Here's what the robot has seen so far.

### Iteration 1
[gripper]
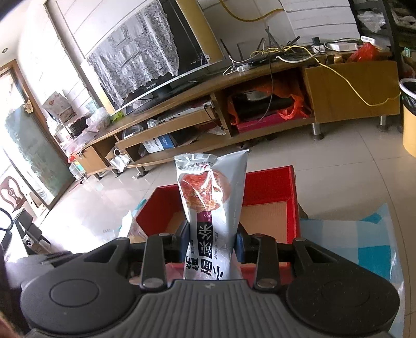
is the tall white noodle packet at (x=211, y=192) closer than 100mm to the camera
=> no
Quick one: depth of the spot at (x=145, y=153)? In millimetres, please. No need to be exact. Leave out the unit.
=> 1223
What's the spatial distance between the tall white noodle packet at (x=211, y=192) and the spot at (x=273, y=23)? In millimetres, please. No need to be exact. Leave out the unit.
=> 1094
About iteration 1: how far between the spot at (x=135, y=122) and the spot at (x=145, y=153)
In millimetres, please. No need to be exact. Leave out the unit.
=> 329

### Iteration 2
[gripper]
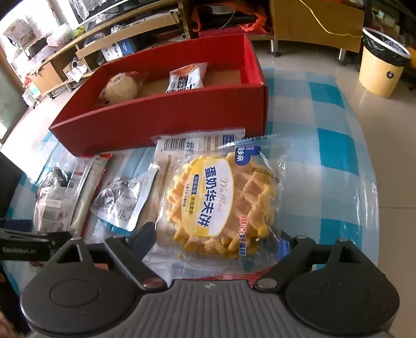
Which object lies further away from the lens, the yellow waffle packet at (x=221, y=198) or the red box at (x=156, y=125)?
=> red box

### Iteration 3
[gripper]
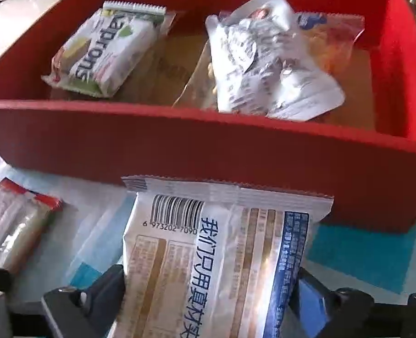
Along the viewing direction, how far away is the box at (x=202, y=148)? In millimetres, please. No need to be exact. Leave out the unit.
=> 152
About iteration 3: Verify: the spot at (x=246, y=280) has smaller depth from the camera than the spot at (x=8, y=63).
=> yes

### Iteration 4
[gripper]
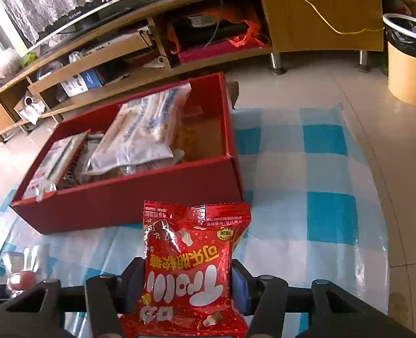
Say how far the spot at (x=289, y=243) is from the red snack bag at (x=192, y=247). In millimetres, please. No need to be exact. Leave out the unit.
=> 120
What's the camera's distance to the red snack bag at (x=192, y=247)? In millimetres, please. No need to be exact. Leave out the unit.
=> 132
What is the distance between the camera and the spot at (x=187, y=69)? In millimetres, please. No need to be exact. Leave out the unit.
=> 945
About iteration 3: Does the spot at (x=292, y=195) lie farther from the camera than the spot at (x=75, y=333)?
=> yes
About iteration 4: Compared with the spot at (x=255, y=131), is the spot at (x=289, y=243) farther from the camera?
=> no
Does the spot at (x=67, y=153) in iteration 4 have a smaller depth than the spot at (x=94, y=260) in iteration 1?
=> no
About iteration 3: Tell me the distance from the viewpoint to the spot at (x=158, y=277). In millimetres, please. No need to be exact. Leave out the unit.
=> 126
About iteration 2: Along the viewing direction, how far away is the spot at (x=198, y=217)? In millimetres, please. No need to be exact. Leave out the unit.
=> 121
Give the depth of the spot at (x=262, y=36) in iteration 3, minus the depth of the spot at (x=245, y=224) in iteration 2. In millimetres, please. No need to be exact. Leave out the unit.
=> 66
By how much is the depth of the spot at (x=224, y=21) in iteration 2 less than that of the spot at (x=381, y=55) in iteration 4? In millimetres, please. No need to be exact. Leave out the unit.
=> 166
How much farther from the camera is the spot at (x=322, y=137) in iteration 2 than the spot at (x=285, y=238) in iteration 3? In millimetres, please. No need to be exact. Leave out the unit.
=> 71
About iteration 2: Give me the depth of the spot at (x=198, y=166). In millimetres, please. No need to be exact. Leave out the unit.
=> 134
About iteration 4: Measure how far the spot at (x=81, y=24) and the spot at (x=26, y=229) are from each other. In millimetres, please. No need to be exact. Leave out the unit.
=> 1200
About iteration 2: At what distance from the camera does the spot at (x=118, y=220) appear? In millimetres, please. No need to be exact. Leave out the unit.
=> 165
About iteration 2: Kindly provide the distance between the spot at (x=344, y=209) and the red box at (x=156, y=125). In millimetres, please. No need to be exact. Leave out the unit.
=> 211
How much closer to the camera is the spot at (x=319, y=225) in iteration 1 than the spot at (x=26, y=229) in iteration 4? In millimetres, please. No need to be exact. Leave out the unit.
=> 62
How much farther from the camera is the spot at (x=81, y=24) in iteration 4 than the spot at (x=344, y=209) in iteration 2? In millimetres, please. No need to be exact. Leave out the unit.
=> 923
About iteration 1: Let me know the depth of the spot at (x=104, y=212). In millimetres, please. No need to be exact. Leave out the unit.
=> 1200
